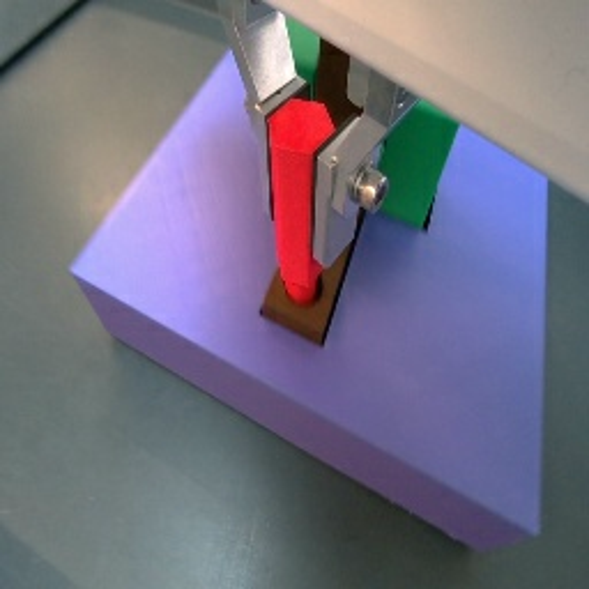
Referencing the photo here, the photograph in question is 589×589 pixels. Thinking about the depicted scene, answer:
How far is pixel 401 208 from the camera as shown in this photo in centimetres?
19.7

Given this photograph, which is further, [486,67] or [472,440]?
[472,440]

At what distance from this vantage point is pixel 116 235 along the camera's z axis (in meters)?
0.194

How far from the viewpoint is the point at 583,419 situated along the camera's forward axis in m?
0.213

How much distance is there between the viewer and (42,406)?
208mm

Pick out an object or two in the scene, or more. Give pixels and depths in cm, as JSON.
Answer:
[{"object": "brown board", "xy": [297, 304], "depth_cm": 16.8}]

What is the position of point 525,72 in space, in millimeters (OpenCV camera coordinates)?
(39, -27, 58)

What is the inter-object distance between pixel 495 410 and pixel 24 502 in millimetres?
236

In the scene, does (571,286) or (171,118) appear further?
(171,118)

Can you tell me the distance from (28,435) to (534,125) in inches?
9.81

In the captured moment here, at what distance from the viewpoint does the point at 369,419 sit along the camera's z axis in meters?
0.155

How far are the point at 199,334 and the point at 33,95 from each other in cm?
29.2

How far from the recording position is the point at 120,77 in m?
0.342

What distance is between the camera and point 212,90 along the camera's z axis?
0.813 feet

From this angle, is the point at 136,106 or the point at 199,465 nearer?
the point at 199,465

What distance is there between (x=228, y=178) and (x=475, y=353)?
15.0cm

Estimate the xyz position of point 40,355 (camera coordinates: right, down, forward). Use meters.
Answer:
(-0.154, 0.029, 0.222)

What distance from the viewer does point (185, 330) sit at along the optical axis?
6.74 inches
